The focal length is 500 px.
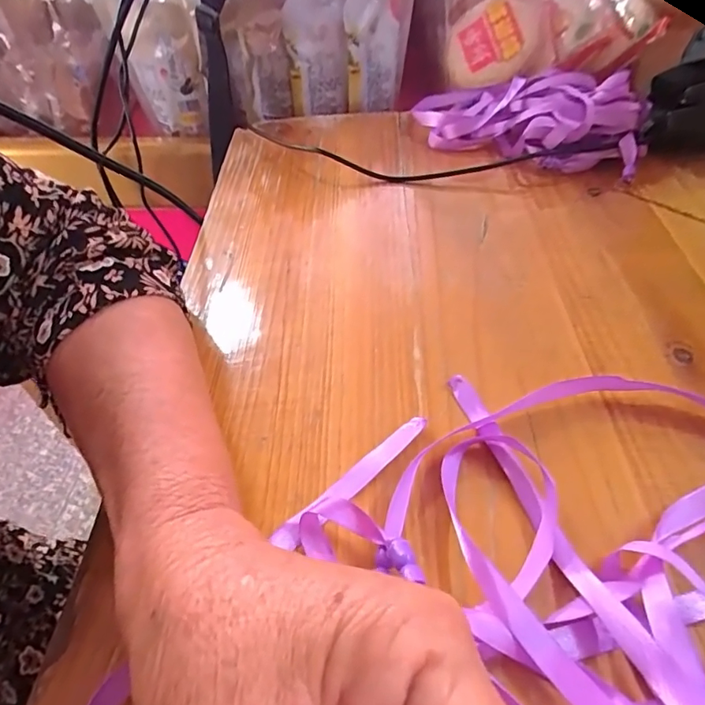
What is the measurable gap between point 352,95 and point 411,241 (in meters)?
0.286

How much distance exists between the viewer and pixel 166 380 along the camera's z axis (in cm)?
19.1

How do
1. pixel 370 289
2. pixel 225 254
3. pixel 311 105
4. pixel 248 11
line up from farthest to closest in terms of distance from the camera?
pixel 311 105 > pixel 248 11 > pixel 225 254 > pixel 370 289

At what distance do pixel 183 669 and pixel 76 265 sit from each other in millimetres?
179

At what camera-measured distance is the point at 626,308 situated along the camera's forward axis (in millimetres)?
273

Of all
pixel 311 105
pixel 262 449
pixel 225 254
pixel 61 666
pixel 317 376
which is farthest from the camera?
pixel 311 105

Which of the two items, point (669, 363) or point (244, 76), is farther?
point (244, 76)

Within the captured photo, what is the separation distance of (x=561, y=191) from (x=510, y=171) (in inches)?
1.61

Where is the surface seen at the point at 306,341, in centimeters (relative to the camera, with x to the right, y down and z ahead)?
(-2.5, -0.6, 26.8)

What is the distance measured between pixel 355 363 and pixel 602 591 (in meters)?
0.139

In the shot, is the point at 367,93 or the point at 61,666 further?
the point at 367,93

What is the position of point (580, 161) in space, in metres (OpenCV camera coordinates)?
(0.168, -0.141, 0.371)

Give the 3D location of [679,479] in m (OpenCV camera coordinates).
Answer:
(0.133, 0.052, 0.205)

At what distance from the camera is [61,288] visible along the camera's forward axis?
218mm

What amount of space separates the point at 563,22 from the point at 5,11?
1.594ft

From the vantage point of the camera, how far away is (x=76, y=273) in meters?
0.220

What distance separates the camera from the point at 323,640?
10.1cm

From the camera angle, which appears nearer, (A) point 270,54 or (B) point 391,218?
(B) point 391,218

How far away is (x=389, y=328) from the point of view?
0.887ft

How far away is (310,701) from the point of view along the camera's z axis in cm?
9.7

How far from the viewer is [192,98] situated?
48.8cm

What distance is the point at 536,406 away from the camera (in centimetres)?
23.1

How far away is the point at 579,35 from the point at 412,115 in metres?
0.169
